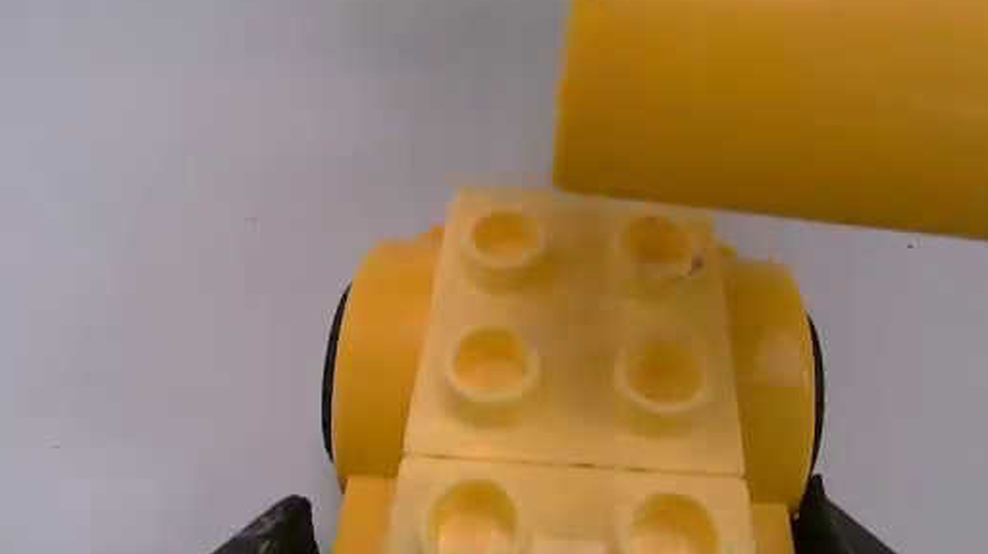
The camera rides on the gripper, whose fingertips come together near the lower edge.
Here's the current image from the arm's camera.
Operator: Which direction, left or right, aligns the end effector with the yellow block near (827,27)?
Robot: right
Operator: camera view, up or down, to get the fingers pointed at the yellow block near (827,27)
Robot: Shift up.
